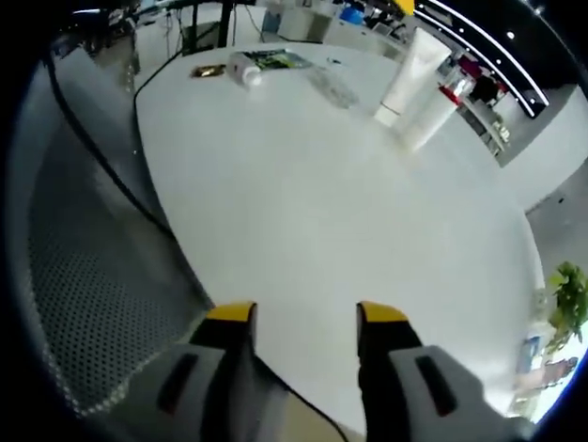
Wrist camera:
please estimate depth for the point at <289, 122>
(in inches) 8.9 in
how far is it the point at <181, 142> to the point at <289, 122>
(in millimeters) 133 mm
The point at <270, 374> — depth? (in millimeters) 116 mm
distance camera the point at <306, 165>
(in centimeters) 20.2 cm
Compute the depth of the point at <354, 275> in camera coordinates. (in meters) 0.163 m
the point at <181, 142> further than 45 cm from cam no
